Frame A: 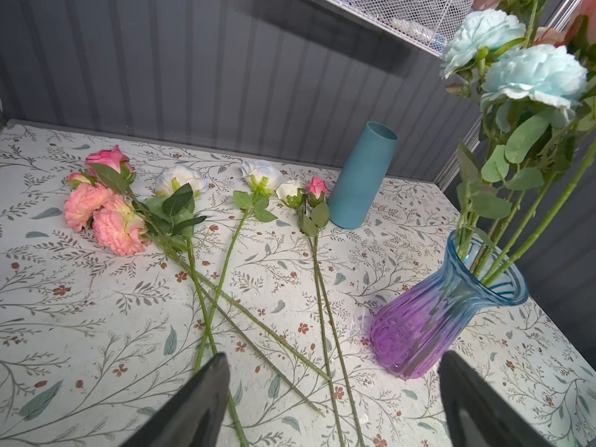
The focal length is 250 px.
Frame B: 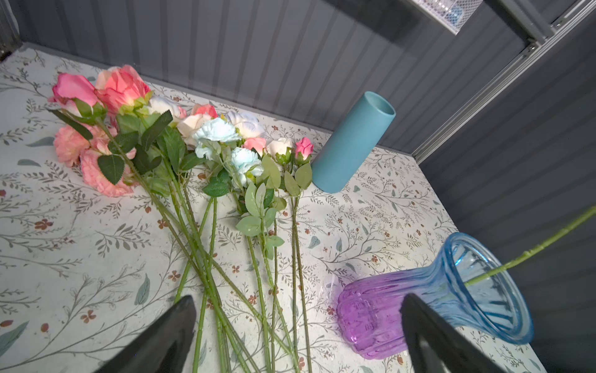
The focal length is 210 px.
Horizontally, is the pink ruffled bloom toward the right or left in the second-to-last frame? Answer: left
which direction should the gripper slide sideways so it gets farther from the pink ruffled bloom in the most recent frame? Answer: right
